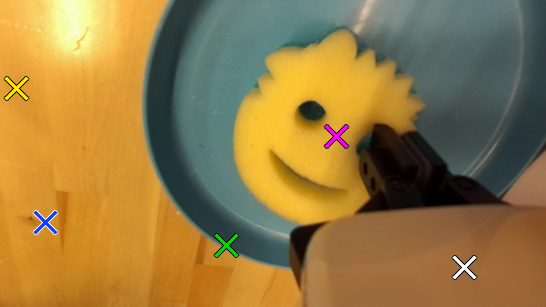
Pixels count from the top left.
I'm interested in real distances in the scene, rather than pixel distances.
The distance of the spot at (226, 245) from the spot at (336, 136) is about 4.7 inches.
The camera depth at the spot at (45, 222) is 8.9 inches.
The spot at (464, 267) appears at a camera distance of 2.5 inches.
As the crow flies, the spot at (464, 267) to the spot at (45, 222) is 10.4 inches.
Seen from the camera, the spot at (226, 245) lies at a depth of 8.6 inches.
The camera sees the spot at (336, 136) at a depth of 6.0 inches.
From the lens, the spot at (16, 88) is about 6.9 inches away.
